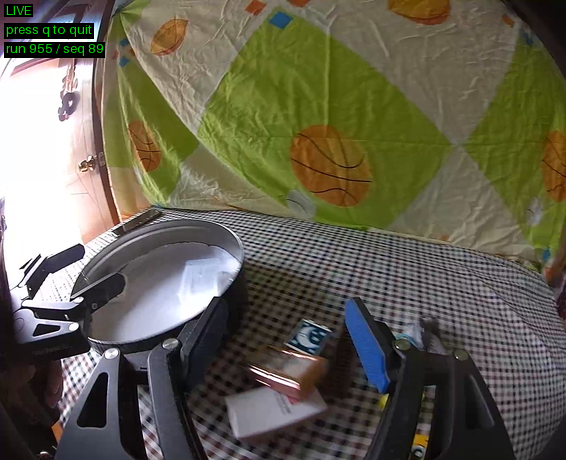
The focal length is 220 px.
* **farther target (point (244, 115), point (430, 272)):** point (244, 115)
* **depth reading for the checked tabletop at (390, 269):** 325 mm
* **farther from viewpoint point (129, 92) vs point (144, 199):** point (144, 199)
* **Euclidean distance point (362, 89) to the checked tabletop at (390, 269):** 306 mm
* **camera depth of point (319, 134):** 348 mm
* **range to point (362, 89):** 279 mm
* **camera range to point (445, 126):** 255 mm
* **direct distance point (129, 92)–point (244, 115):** 426 mm
